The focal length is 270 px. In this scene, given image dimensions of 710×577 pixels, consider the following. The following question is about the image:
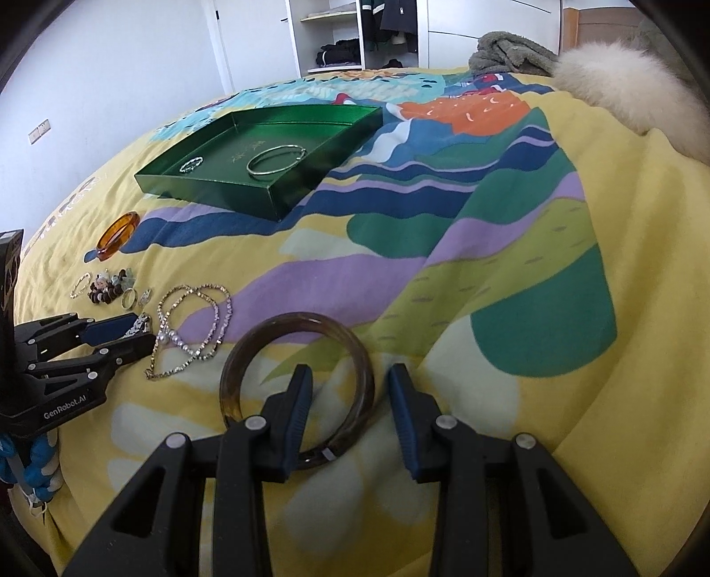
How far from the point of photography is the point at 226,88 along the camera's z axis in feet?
5.96

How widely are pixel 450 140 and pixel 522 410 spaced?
254mm

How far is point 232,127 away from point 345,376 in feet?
1.65

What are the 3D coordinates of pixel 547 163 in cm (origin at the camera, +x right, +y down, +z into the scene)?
(13.0, -9.0, 12.9)

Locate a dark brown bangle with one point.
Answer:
(364, 377)

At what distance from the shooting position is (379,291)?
0.14 metres

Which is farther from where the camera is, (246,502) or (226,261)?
(226,261)

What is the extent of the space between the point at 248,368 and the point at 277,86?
943 millimetres

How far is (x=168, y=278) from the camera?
0.605 feet

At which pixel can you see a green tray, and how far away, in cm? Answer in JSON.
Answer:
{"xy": [213, 189], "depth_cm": 21.2}

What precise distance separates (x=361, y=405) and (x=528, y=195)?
0.484ft

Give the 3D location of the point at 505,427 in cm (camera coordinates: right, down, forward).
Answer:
(4.9, 4.1, 6.9)

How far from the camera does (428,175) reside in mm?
198

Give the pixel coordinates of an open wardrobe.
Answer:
(355, 35)

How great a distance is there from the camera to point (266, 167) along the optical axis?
0.876ft

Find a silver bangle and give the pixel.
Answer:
(275,161)

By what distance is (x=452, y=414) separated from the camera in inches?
3.34

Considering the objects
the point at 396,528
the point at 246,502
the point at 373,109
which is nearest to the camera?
the point at 246,502

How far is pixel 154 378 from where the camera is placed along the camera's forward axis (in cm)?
13.1

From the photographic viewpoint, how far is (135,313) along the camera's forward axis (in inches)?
6.70

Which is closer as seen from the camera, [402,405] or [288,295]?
[402,405]
